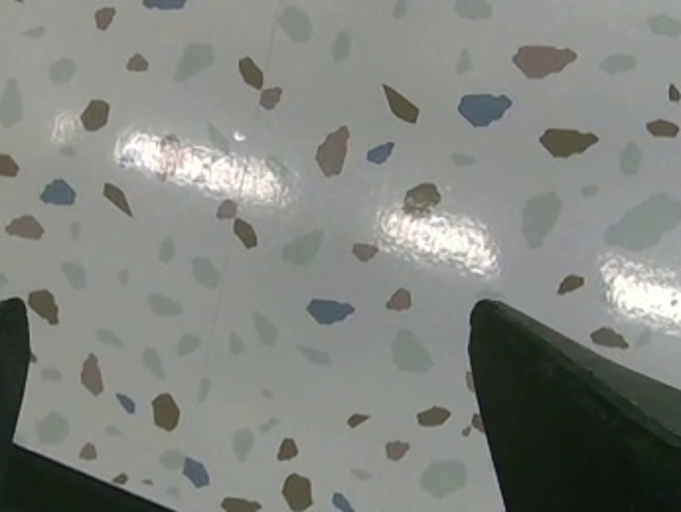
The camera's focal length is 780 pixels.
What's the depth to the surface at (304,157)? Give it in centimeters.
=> 31.4
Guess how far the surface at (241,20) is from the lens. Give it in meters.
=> 0.306
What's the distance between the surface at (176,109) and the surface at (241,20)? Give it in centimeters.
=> 4.7
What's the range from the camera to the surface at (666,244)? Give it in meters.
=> 0.293
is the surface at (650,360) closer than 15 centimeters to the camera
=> nope
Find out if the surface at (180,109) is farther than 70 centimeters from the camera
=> nope
